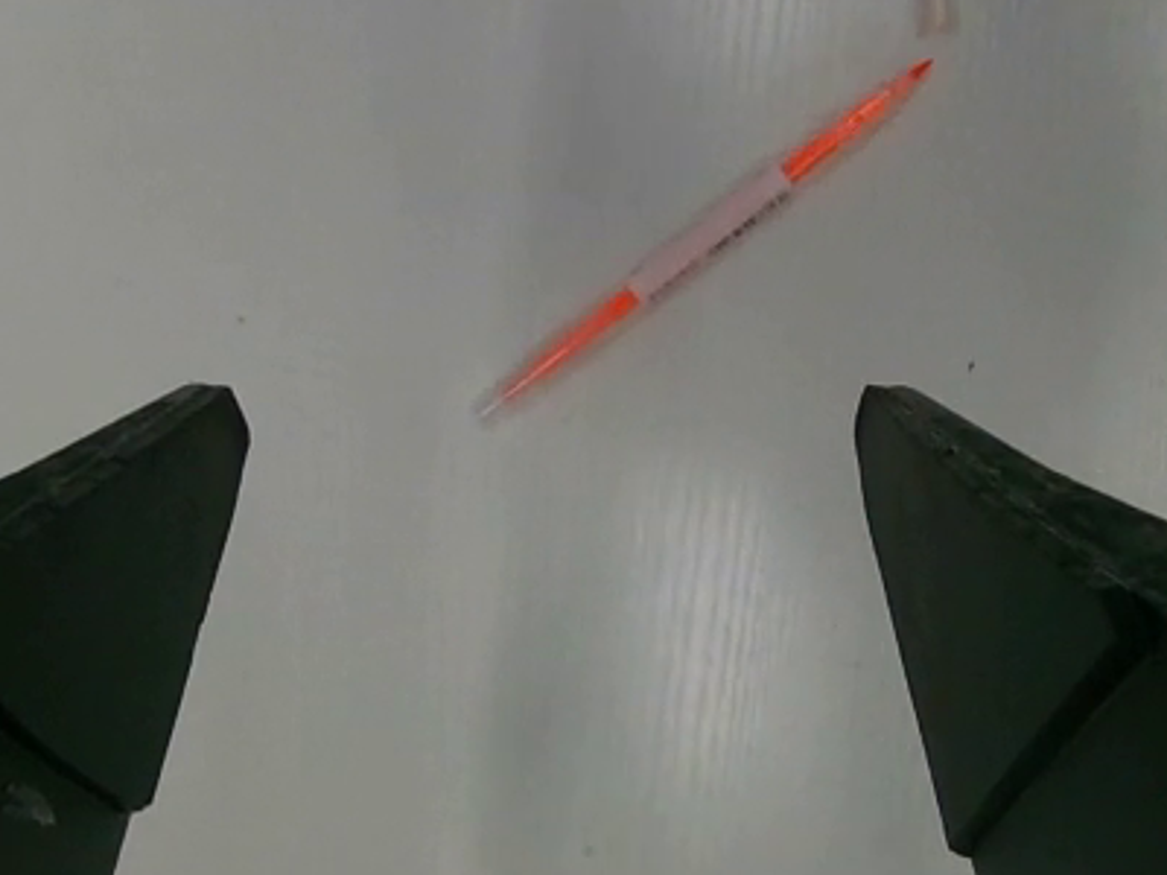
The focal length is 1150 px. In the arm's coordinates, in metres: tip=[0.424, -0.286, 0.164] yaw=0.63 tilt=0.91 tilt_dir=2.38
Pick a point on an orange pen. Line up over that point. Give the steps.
Orange pen: pixel (765, 191)
Spot straight below the gripper: (695, 339)
Gap right in the image ≈ 0.019 m
Gap up in the image ≈ 0.038 m
Image right, in the arm's axes = (cos(yaw), sin(yaw)) = (cos(0.63), sin(0.63)) = (0.808, 0.589)
Image up, in the arm's axes = (-sin(yaw), cos(yaw)) = (-0.589, 0.808)
Move = gap right × image right + gap up × image up = 0.019 × (0.808, 0.589) + 0.038 × (-0.589, 0.808) = (-0.007, 0.042) m
Goal = tip + move = (0.424, -0.286) + (-0.007, 0.042) = (0.417, -0.244) m
Distance to move = √((-0.007)² + 0.042²) = 0.043 m
Lined up before moving (within 0.02 m)? 0.043 ≥ 0.02, so no
